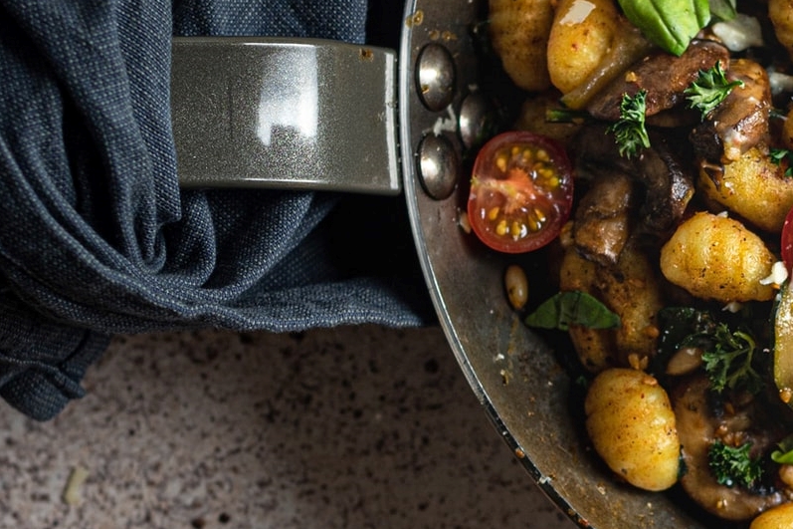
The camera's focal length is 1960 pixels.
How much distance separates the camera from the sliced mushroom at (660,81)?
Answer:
44.4 centimeters
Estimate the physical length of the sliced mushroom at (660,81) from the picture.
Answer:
3.4 centimeters
